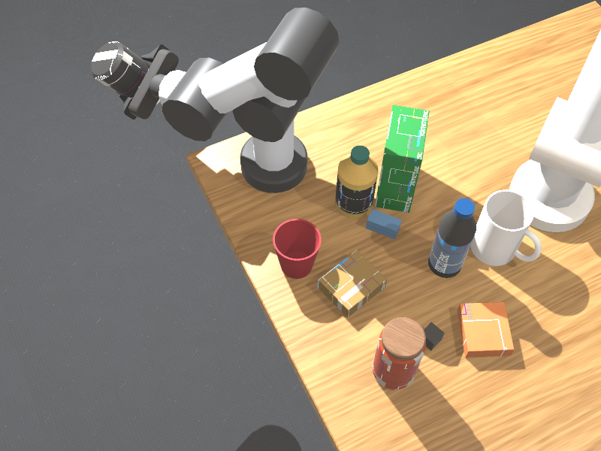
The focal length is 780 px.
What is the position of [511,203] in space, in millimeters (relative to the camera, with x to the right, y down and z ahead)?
(349, -37, 1278)

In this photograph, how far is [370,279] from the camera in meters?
1.263

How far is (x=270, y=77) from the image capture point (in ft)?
3.717

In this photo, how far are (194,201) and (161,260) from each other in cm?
23.0

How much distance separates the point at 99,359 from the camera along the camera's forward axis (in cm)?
218.1

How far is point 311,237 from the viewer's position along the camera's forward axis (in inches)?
50.15

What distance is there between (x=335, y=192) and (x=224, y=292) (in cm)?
98.6

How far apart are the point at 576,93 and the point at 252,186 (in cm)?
56.3

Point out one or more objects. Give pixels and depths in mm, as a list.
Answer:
- bottle (356, 183): 1271 mm
- jar (399, 352): 1090 mm
- box (485, 329): 1224 mm

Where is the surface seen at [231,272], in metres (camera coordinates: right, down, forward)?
(-0.207, 0.141, 2.331)

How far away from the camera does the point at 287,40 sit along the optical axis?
109.7 cm

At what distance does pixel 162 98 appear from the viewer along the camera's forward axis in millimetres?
1284

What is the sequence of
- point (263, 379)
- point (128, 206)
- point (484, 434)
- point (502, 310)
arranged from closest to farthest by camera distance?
point (484, 434)
point (502, 310)
point (263, 379)
point (128, 206)

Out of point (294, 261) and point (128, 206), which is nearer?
point (294, 261)

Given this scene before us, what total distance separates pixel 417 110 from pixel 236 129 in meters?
1.399

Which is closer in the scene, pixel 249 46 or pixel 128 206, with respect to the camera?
pixel 128 206

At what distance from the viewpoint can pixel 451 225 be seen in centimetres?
118.8

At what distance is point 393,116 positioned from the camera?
1.277m
